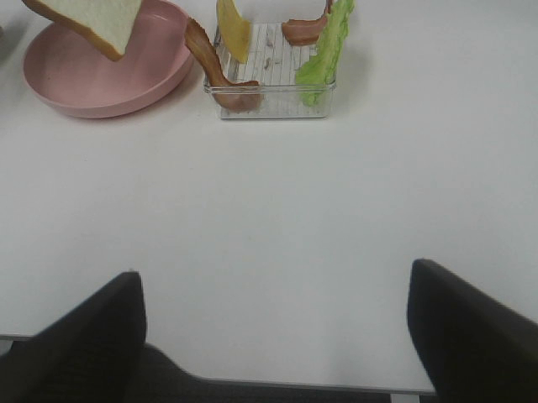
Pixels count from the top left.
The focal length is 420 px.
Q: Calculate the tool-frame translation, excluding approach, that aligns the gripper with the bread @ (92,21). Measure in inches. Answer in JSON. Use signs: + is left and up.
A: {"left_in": 6, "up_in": 3}
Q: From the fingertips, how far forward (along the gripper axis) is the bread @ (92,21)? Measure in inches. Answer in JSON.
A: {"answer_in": 13}
